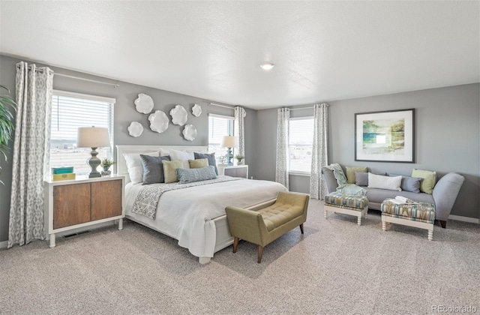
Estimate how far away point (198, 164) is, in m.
4.34
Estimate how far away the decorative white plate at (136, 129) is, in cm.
430.1
